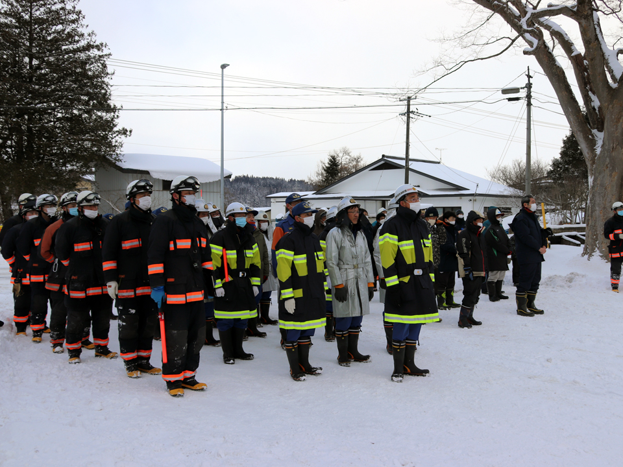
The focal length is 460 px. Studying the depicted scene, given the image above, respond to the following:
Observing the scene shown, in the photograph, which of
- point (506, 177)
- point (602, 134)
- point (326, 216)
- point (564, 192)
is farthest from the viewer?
point (506, 177)

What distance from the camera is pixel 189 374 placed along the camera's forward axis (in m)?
4.88

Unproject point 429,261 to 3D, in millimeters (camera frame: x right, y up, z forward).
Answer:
(1426, -332, 5531)

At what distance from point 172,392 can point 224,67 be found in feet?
83.5

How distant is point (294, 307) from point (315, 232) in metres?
1.85

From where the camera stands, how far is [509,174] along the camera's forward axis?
5448cm

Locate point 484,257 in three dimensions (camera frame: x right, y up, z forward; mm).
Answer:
(3428, -470, 9091)

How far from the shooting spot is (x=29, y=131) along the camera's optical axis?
24539 mm

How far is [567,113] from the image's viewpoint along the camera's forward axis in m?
14.1

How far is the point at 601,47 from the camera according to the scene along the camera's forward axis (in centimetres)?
1294

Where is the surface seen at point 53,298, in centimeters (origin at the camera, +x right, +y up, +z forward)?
(-356, -89, 644)

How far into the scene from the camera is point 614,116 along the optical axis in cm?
1290

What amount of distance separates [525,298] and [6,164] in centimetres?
2468

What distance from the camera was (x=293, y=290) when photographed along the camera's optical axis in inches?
213

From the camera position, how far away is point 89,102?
25.9 meters

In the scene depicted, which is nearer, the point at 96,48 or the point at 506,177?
the point at 96,48

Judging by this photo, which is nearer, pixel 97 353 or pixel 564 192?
pixel 97 353

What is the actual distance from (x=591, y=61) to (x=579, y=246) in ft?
26.1

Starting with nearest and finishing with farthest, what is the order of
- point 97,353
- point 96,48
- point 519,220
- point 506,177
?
point 97,353 → point 519,220 → point 96,48 → point 506,177

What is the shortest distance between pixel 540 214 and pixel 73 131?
3133cm

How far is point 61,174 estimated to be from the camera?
24.6 metres

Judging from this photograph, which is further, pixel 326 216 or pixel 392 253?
pixel 326 216

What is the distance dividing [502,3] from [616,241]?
26.5ft
